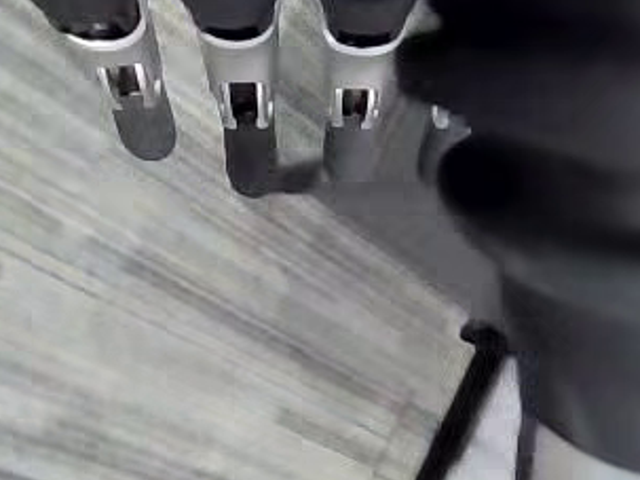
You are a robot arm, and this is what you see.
Work out how far the surface at column 402, row 15 is from the camera's viewpoint. Answer in cm. Around 10.8 centimeters
Judging by depth only, is the surface at column 284, row 455 nearer to the viewer than the surface at column 594, row 440? (yes/no) No
Need depth of the surface at column 167, row 413 from the camera. Answer in cm. Around 63.3 centimeters
What's the depth to the surface at column 565, row 85? Answer in cm. Around 4.6 centimeters
From where this photo was taken, how far away is the surface at column 55, row 284? Answer in cm. Around 56.1 centimeters
